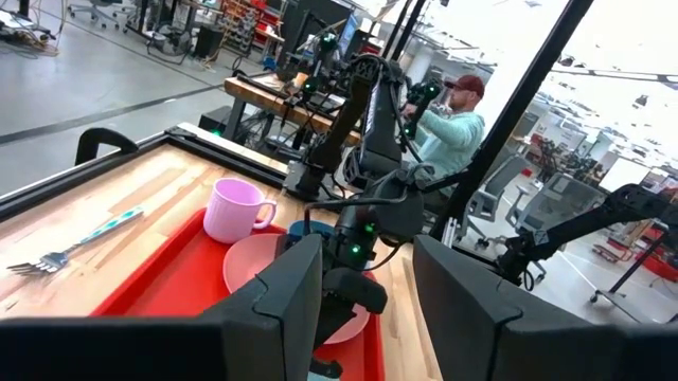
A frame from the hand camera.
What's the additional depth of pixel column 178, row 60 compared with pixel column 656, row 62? ~1.78 m.
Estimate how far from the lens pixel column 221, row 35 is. ~5.04 m.
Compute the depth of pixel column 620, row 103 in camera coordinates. ~3.46 m.
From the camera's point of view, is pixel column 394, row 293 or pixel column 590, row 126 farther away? Pixel column 590, row 126.
